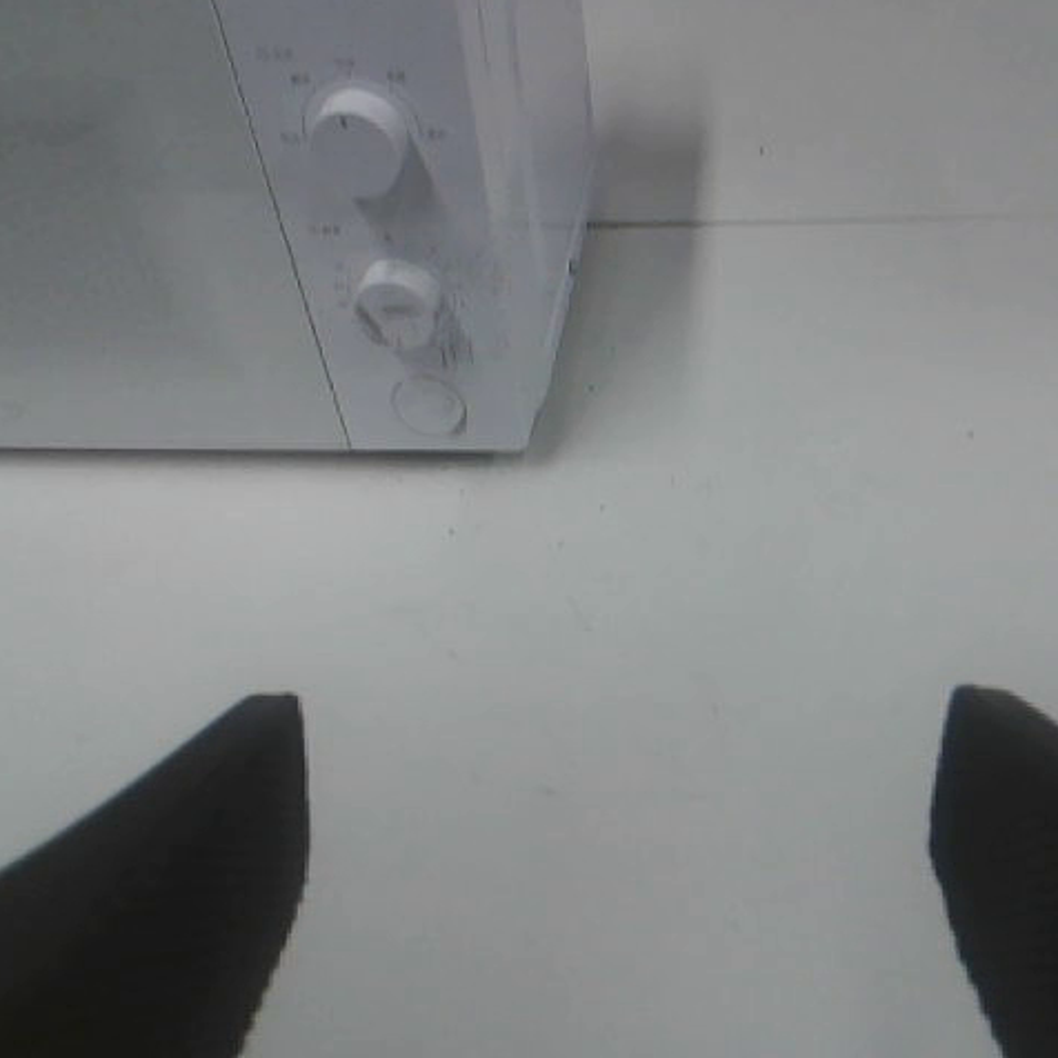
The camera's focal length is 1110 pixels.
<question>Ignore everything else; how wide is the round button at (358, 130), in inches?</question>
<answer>1.5</answer>
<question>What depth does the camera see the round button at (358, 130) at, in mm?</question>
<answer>425</answer>
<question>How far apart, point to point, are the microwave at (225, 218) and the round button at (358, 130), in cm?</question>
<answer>8.8</answer>
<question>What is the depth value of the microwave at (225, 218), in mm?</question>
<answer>475</answer>
